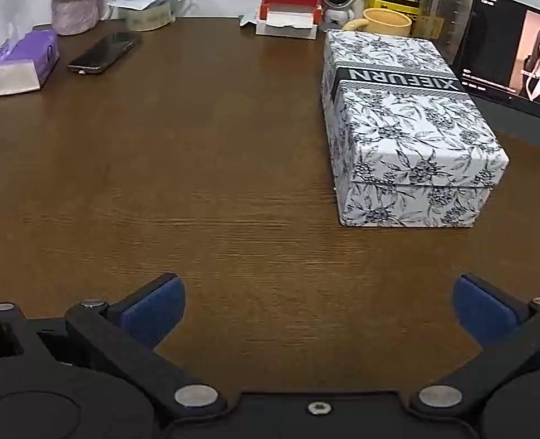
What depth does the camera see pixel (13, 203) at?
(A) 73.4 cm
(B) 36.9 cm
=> B
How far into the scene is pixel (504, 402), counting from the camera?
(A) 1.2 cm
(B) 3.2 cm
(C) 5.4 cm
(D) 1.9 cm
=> C
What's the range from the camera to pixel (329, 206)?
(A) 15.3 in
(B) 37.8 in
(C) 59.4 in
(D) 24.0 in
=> A
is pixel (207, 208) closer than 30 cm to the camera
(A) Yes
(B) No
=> B
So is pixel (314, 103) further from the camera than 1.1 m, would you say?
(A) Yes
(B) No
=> B
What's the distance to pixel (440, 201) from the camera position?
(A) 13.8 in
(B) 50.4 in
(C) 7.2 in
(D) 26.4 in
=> A
